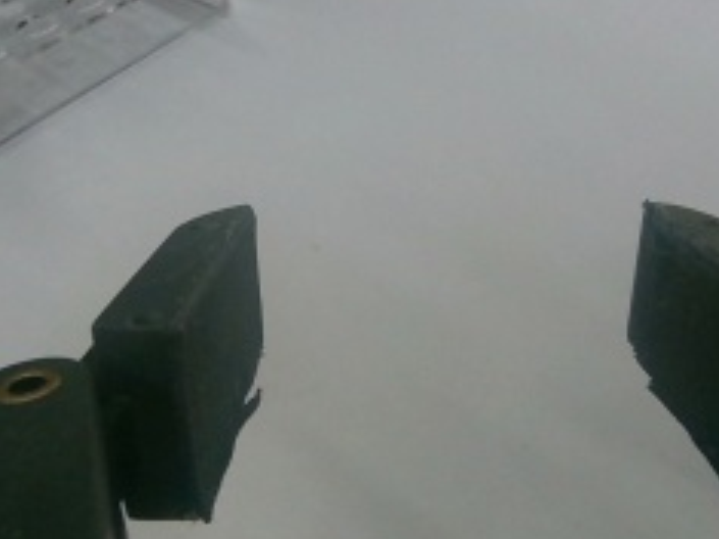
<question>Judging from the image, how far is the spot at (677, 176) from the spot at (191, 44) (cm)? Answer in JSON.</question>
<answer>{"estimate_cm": 22.6}</answer>
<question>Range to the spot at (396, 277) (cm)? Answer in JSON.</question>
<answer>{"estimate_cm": 22.2}</answer>
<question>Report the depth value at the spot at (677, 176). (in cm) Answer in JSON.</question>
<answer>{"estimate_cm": 24.0}</answer>
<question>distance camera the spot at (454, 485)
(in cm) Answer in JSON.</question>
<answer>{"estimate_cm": 17.6}</answer>
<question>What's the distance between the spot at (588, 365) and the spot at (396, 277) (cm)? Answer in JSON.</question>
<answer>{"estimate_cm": 6.7}</answer>
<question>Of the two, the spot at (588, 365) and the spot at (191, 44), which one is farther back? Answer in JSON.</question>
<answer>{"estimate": "spot at (191, 44)"}</answer>
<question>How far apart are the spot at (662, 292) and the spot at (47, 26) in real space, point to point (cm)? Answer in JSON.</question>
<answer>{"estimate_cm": 27.5}</answer>
